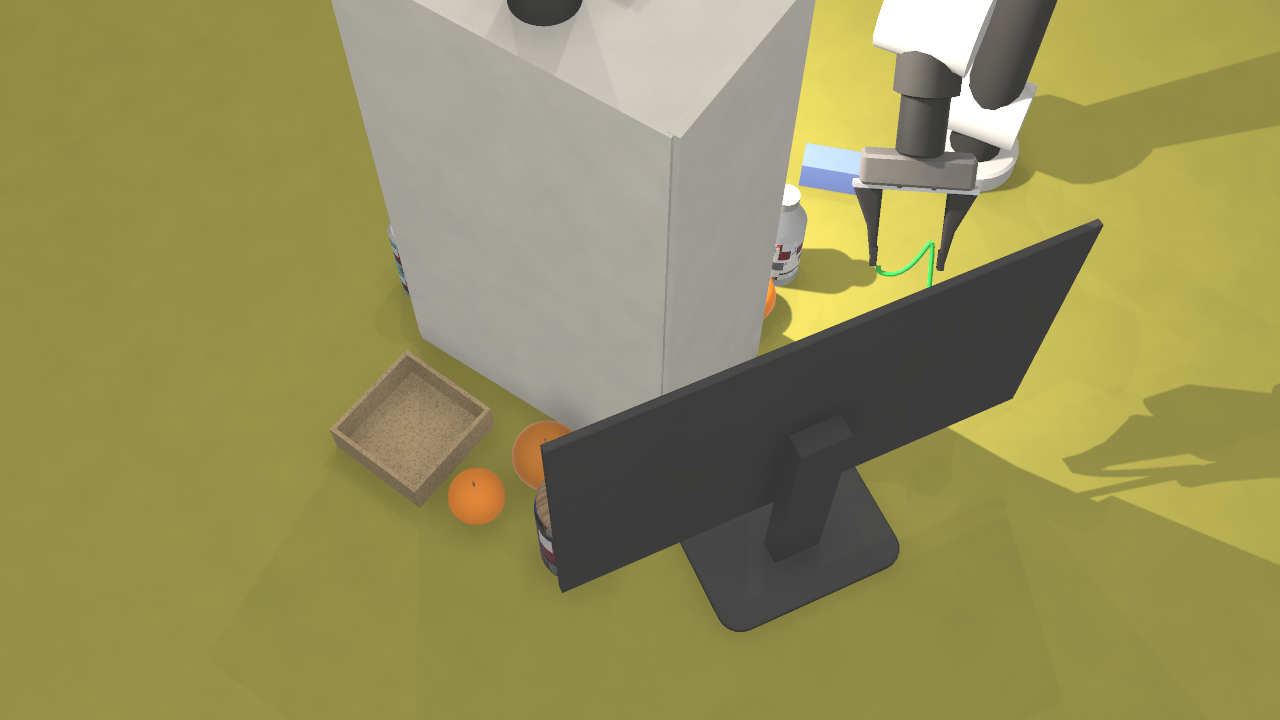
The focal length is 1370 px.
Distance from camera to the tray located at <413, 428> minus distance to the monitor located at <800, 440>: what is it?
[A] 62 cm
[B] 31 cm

B

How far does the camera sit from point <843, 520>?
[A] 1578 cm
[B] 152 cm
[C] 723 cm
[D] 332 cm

B

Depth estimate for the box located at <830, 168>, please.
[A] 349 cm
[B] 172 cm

B

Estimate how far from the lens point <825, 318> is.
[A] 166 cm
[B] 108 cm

A

